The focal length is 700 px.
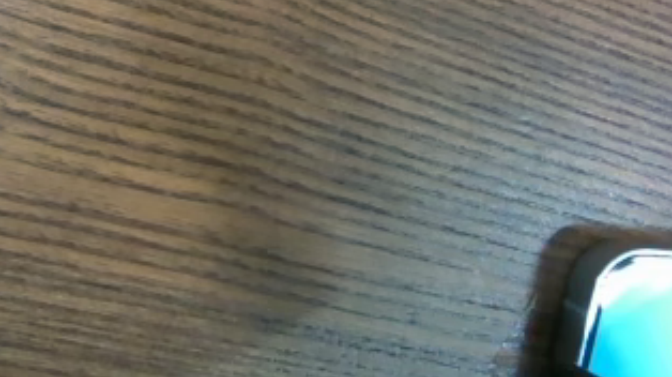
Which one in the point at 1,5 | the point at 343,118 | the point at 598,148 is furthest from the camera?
the point at 598,148

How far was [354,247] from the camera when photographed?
123 millimetres

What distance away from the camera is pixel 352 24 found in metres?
0.12

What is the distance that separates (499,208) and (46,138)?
8.0 centimetres

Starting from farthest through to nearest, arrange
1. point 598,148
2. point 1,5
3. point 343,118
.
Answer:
point 598,148 > point 343,118 > point 1,5

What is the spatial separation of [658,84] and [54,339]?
0.12 metres

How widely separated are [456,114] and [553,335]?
0.05 meters

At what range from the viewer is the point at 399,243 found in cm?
12.7

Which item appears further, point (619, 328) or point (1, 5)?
point (619, 328)

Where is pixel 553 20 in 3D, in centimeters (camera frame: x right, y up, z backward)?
(3.7, 3.0, -12.9)

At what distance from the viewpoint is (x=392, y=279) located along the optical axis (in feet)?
0.42

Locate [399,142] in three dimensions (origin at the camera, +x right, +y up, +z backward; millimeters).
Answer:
(10, 8, -122)

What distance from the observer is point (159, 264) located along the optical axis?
111 millimetres

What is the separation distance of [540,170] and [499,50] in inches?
0.93

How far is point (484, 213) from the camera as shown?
0.13 m

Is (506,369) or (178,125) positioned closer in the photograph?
(178,125)

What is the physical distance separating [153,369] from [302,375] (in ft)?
0.09

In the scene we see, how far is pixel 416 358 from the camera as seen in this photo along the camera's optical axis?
0.13 meters

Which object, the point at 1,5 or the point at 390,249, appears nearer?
the point at 1,5

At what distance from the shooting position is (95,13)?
9.9 cm

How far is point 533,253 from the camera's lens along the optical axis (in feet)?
0.45

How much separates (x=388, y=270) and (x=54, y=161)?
60 millimetres

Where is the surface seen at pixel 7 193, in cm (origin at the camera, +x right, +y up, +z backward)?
(-5.0, -0.1, -9.9)
